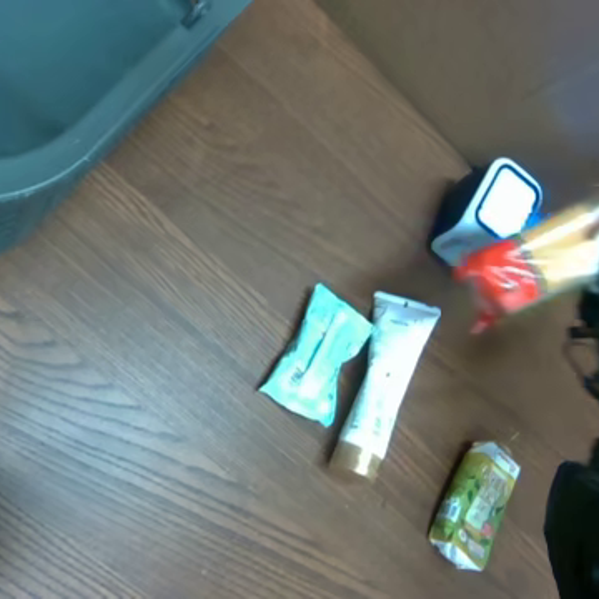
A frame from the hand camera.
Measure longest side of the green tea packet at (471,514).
13.5cm
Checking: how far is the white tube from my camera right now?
59.3cm
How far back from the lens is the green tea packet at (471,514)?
57.9cm
